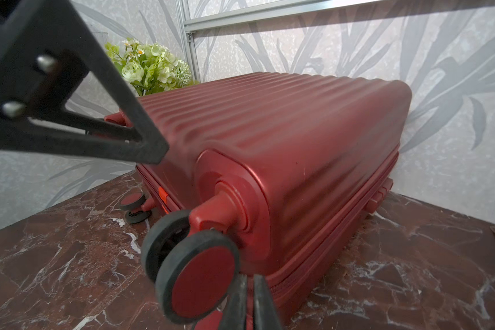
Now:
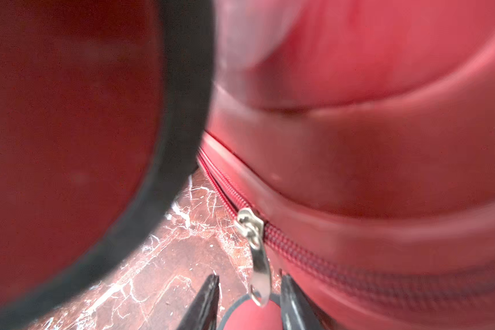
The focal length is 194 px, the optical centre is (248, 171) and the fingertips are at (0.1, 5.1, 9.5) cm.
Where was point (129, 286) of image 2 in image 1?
[103, 315]
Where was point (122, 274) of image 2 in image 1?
[92, 307]
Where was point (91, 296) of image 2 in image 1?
[62, 329]
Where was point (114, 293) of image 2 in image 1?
[88, 323]
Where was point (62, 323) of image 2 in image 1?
out of view
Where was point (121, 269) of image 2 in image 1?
[90, 303]
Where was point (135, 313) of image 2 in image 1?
out of view
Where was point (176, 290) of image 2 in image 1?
[147, 312]
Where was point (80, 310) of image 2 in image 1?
out of view
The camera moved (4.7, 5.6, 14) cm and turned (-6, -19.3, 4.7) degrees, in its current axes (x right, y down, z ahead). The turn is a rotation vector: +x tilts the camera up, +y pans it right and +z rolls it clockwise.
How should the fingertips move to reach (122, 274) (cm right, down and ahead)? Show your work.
Match in image 1: (92, 307)
Lens distortion: small
Without the rotation = (92, 307) rotated by (6, 19.3, -4.7) degrees = (193, 267)
Disparity in x = 193 - 122 = 71 px
Pixels from centre = 193 - 248 = -55 px
Depth = (focal length * move right - pixels from centre * move ahead) / disparity = (194 * 4.7 - (-55) * 14) / 71 = (911.8 - (-770)) / 71 = 1681.8 / 71 = 23.7 cm
Right of the camera ~ -15.5 cm
Down from the camera ~ 11.7 cm
Offset = (right, down, depth) - fingertips = (-15.5, 11.7, 23.7) - (0.1, 5.1, 9.5) = (-15.6, 6.6, 14.2) cm
Would closing now pinch that exact spot? no
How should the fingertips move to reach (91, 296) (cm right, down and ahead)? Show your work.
Match in image 1: (62, 329)
Lens distortion: small
Without the rotation = (62, 329) rotated by (6, 19.3, -4.7) degrees = (176, 281)
Disparity in x = 176 - 91 = 85 px
Pixels from centre = 176 - 248 = -72 px
Depth = (focal length * move right - pixels from centre * move ahead) / disparity = (194 * 4.7 - (-72) * 14) / 85 = (911.8 - (-1008)) / 85 = 1919.8 / 85 = 22.6 cm
Right of the camera ~ -18.3 cm
Down from the camera ~ 13.6 cm
Offset = (right, down, depth) - fingertips = (-18.3, 13.6, 22.6) - (0.1, 5.1, 9.5) = (-18.4, 8.5, 13.1) cm
Would closing now pinch that exact spot? no
